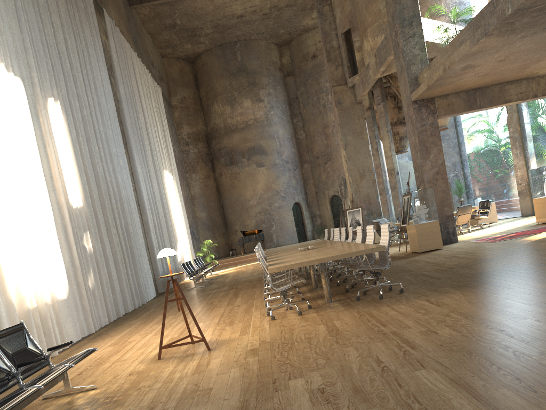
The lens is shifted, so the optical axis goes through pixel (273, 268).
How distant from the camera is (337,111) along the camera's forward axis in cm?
1901

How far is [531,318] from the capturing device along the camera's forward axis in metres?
4.26

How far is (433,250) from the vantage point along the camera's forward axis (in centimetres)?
1180

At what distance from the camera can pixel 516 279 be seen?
6142 mm

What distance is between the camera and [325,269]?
714 cm

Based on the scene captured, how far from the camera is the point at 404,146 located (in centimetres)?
2129

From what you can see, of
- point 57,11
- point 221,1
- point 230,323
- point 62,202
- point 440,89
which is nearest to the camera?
point 230,323

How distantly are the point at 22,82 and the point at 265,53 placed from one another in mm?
20327

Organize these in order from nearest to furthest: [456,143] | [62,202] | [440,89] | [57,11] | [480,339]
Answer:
[480,339] → [62,202] → [57,11] → [440,89] → [456,143]

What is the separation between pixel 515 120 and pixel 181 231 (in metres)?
13.2

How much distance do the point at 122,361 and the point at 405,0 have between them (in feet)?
37.4

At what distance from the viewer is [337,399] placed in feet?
10.7

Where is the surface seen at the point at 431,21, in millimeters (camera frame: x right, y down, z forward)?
(4585, -7141, 13545)

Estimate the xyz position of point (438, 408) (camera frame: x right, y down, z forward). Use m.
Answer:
(0.99, 0.84, 2.81)

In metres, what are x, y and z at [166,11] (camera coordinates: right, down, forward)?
(-4.65, -11.23, 20.50)

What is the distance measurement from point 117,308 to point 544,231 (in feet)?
32.1

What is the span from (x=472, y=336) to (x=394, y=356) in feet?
2.43

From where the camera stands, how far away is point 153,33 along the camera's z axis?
22.3m

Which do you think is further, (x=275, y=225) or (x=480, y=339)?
(x=275, y=225)

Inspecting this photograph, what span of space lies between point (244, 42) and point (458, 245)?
18.7m

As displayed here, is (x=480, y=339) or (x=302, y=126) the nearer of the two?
(x=480, y=339)

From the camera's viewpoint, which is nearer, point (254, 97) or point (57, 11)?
point (57, 11)

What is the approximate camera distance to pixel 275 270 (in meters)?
6.26
